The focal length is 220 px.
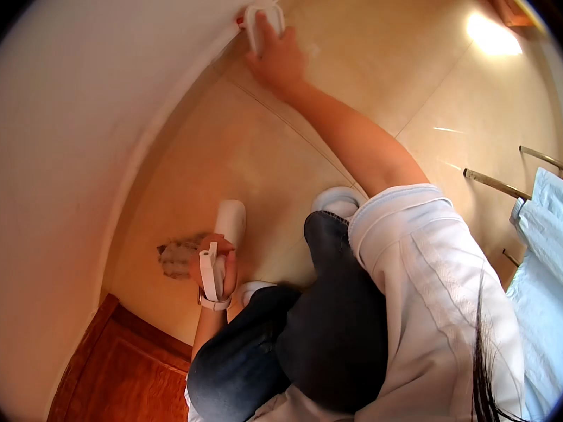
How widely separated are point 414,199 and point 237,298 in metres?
0.501

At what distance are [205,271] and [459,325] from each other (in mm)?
256

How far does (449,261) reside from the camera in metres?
0.119

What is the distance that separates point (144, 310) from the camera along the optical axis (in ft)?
1.865

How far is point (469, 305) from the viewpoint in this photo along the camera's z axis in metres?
0.088

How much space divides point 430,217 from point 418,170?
2.90 inches

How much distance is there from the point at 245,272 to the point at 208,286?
0.906ft

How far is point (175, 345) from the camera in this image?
60.2 cm

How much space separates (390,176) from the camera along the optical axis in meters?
0.208

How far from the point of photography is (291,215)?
0.490 m

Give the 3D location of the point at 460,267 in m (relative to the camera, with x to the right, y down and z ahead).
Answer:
(0.130, 0.038, 0.111)

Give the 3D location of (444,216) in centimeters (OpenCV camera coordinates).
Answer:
(14.1, 0.2, 14.7)

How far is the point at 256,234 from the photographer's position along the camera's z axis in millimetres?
497

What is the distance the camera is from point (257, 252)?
51.1 centimetres

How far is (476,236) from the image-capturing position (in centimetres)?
50.5

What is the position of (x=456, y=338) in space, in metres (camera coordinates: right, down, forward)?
(0.100, 0.069, 0.074)
